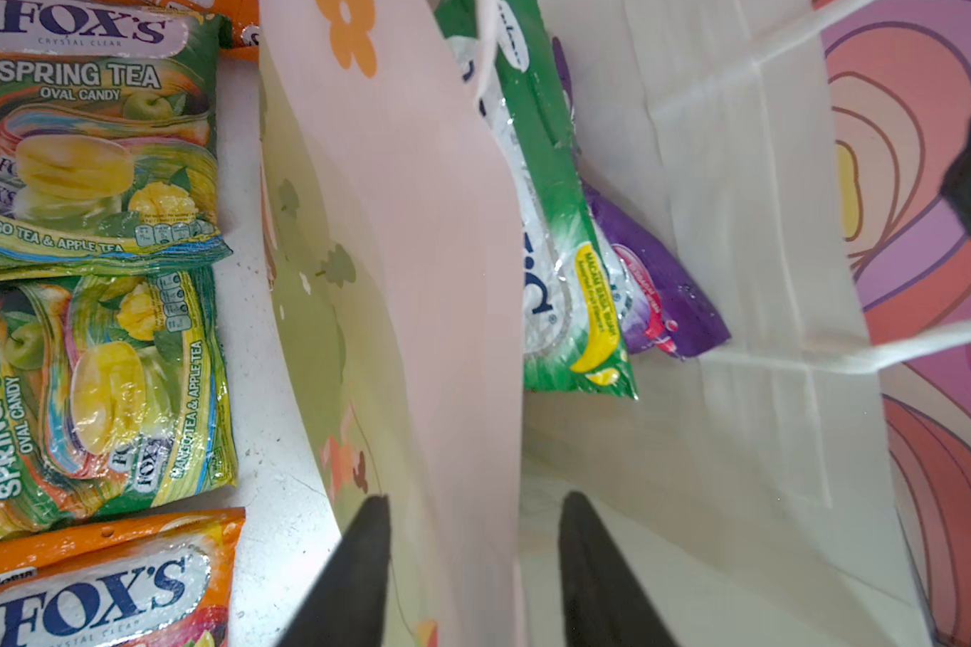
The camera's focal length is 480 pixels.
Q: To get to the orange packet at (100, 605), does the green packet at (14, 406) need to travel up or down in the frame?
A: Down
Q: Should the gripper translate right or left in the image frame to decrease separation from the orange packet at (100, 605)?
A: Left
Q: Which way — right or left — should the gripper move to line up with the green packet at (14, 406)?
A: Left
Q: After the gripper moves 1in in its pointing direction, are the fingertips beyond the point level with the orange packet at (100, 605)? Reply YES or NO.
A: NO
